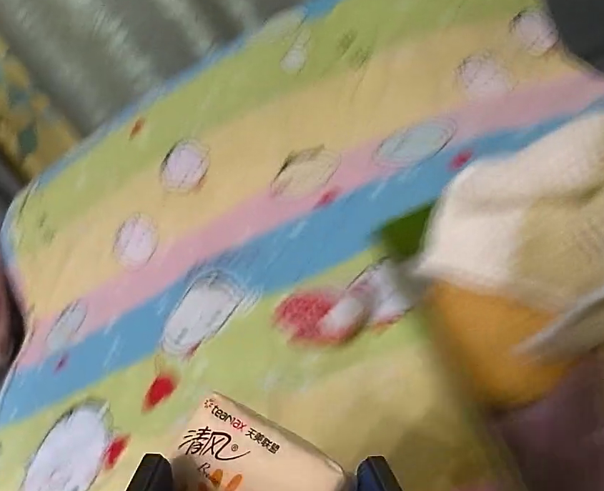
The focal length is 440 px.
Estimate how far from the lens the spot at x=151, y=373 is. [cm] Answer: 40.4 cm.
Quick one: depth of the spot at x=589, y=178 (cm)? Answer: 16.5 cm.
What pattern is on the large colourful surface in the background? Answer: It has wide pastel stripes in green, yellow, pink and blue, with cartoon-like pictures printed over them.
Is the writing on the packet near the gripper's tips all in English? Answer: No, the packet has Chinese characters on it as well as Latin letters.
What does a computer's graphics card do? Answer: It processes and produces the images that are shown on the screen.
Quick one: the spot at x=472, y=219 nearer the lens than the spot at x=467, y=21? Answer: Yes.
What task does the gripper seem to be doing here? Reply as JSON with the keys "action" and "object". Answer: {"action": "picking up or moving", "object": "small packet with printed writing"}
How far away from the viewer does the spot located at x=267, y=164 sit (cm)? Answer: 61.2 cm.
